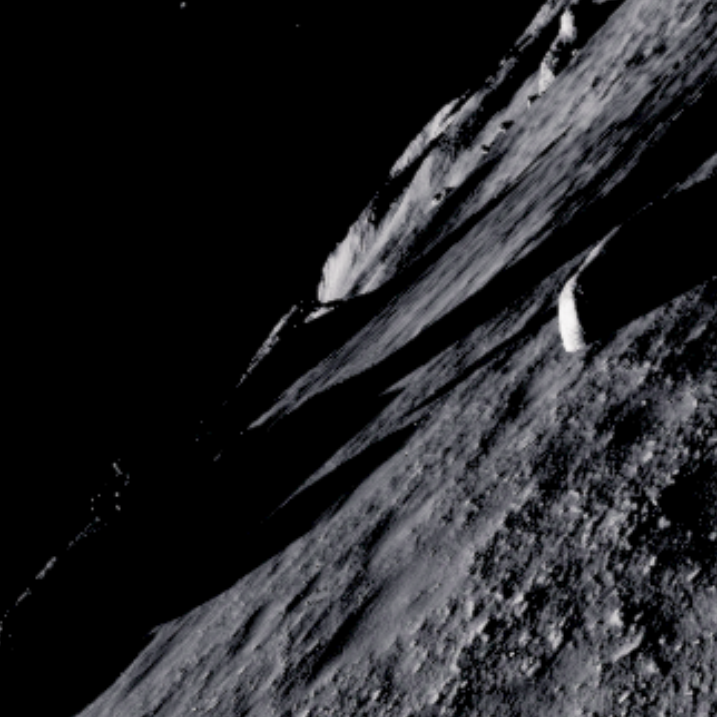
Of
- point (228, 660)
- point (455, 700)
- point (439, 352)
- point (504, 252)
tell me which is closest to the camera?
point (455, 700)

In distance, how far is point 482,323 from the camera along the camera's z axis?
13.9 meters

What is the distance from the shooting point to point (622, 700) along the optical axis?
310 centimetres

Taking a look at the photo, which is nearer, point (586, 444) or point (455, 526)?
point (586, 444)

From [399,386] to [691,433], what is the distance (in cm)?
1022

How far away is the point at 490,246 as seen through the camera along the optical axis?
2592 cm

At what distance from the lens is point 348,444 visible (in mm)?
13651

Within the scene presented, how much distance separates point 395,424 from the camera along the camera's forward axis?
1195 cm

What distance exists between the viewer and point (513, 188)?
46390mm

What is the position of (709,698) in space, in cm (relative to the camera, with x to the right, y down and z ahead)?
(135, 134, 282)

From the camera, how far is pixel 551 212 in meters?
21.0

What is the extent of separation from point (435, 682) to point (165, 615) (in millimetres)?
9969

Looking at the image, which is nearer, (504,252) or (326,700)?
(326,700)

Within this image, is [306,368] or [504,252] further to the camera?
[306,368]

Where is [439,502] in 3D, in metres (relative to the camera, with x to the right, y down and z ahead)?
(0.77, 1.45, 7.06)

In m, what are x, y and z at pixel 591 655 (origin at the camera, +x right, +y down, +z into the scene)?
(1.13, 1.48, 3.50)

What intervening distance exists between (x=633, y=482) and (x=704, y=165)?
26.1ft

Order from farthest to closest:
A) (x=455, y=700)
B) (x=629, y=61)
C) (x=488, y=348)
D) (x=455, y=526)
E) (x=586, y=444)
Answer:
(x=629, y=61) > (x=488, y=348) > (x=455, y=526) > (x=586, y=444) > (x=455, y=700)

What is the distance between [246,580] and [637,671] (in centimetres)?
815

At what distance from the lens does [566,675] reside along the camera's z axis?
3.49 m

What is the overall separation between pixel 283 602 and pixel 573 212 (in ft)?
41.2

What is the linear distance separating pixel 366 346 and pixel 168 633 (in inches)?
775

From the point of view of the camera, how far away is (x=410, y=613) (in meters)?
5.37
